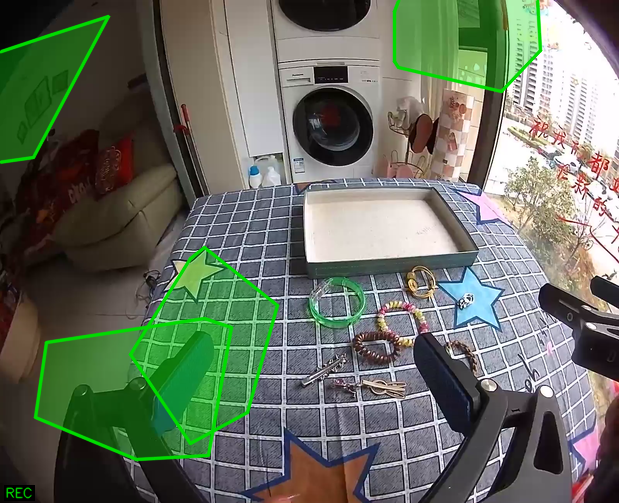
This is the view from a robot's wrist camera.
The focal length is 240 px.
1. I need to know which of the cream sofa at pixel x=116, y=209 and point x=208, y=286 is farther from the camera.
The cream sofa at pixel x=116, y=209
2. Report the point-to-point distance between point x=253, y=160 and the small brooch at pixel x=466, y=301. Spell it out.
One hundred fifty-two centimetres
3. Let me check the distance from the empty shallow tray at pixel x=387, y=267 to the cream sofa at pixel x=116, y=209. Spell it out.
One hundred thirteen centimetres
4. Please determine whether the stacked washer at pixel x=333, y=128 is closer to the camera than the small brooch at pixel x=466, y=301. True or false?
False
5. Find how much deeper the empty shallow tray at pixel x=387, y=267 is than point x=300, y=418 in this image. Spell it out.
Twelve centimetres
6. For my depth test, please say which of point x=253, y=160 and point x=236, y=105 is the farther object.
Point x=253, y=160
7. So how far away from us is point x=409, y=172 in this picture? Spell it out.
One hundred twenty-eight centimetres
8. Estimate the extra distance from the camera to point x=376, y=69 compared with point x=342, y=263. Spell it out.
Sixty-seven centimetres
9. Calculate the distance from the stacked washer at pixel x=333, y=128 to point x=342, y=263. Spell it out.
One hundred seventeen centimetres
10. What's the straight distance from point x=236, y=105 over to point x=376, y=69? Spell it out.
Eighty-five centimetres
